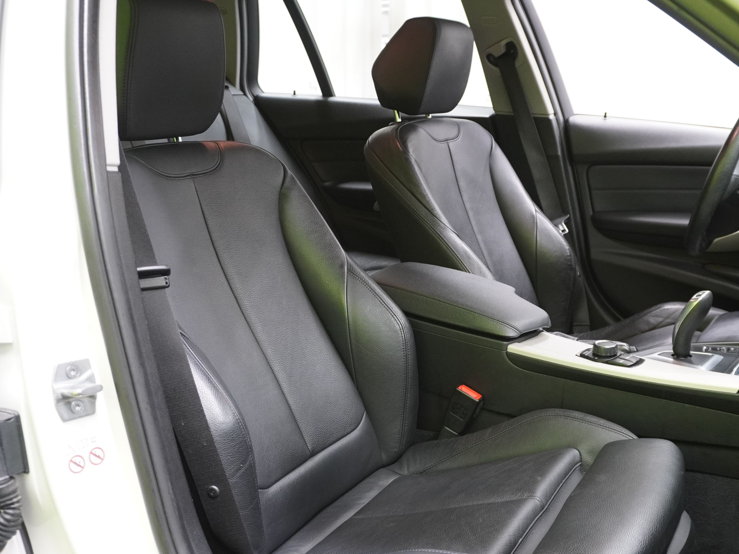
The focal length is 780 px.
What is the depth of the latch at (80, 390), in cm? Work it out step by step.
Edge pixels: (76, 360), (76, 418)
Actual size ≈ 5.8 cm
Size in pixels = 418 - 360 = 58 px
Depth = focal length · actual size / size in pixels = 780 · 5.8 / 58 = 78.0 cm
